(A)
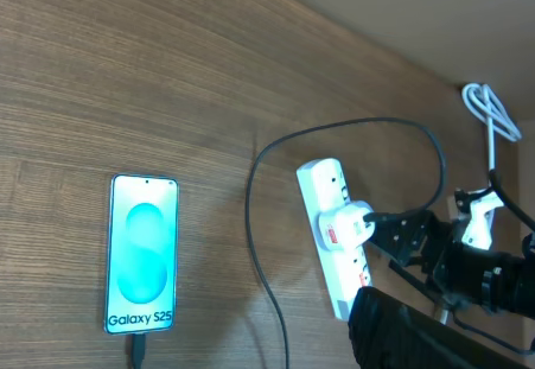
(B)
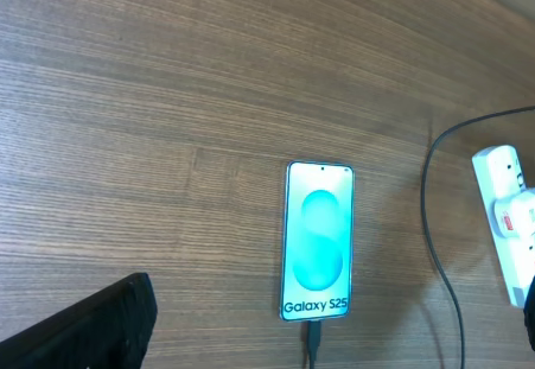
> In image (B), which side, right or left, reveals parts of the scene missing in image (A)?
left
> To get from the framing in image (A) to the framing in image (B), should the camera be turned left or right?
left
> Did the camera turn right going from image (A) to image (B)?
no
